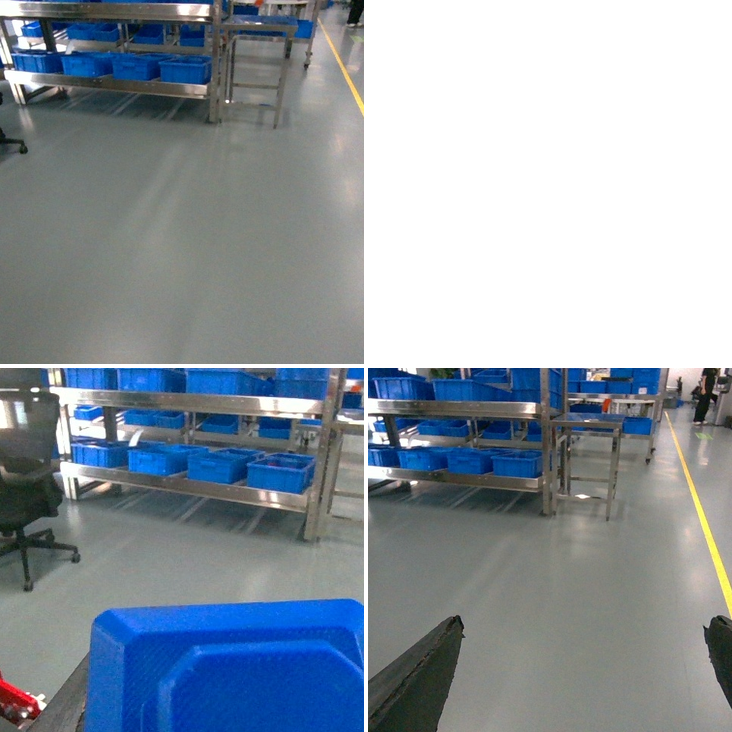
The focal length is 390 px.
- Compare the depth of pixel (22, 722) and pixel (309, 499); which is closer to the camera? Answer in a sentence.
- Pixel (22, 722) is closer.
- Compare the depth of pixel (105, 378) and pixel (81, 713); which is closer to the camera? Answer in a sentence.
- Pixel (81, 713) is closer.
- If I'm looking through this camera, how far away is pixel (322, 691)? Tell me briefly.
- Depth: 6.0 centimetres.
- How far is pixel (22, 722) away from pixel (322, 691)? Tell me briefly.
- About 50.6 centimetres.
- If I'm looking through this camera, how far away is pixel (66, 714)? Tell me briefly.
- Somewhere near 6.6 centimetres.
- What depth would a depth sensor at the camera report for pixel (302, 649)? Tell me briefly.
- Depth: 6.1 centimetres.
- Pixel (81, 713) from pixel (309, 499), distance? Tell me briefly.
- About 253.7 centimetres.
- If you measured straight from pixel (302, 649) to pixel (66, 714) with a ruler, what would you get? Answer in a sentence.
- The distance is about 4.1 centimetres.
